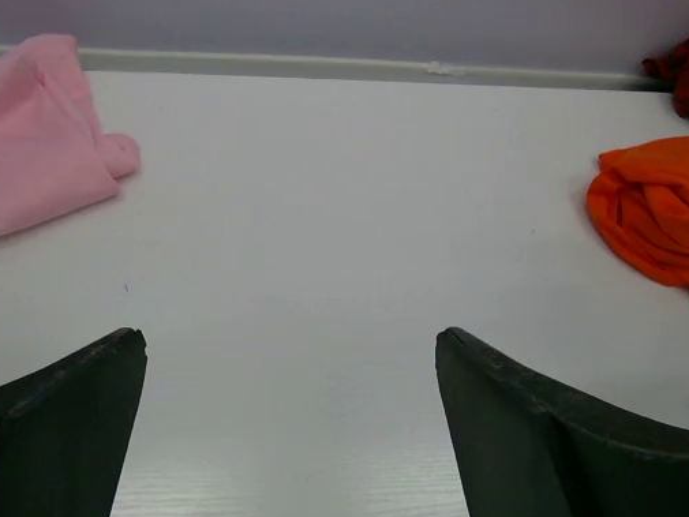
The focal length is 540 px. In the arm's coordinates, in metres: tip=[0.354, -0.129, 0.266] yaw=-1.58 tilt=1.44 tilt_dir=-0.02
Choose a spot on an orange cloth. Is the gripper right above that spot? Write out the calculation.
Orange cloth: at (665, 198)
Going straight down, the gripper lands at: (258, 493)
Offset right in the image ≈ 0.338 m
Offset up in the image ≈ 0.235 m
Image right, in the arm's axes = (cos(yaw), sin(yaw)) = (cos(-1.58), sin(-1.58)) = (-0.009, -1.000)
Image up, in the arm's axes = (-sin(yaw), cos(yaw)) = (1.000, -0.009)
Move = offset right × image right + offset up × image up = 0.338 × (-0.009, -1.000) + 0.235 × (1.000, -0.009) = (0.232, -0.340) m
New position = tip + move = (0.354, -0.129) + (0.232, -0.340) = (0.586, -0.469) m
Distance to move = √(0.232² + (-0.340)²) = 0.412 m
Lined up (within 0.02 m)? 0.412 ≥ 0.02, so no
